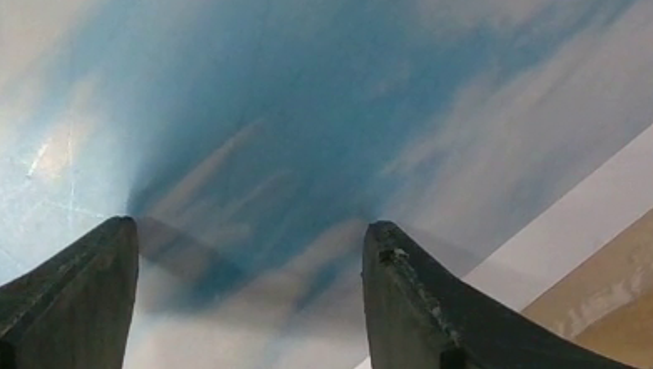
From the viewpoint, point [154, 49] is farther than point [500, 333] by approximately 48 millimetres.
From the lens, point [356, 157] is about 144 millimetres away.
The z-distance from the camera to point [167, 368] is 160 millimetres.
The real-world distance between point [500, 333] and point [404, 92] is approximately 63 millimetres.
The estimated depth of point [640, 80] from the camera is 140 millimetres.
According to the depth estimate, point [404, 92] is 140 millimetres from the camera.
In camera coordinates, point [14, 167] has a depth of 144 millimetres.
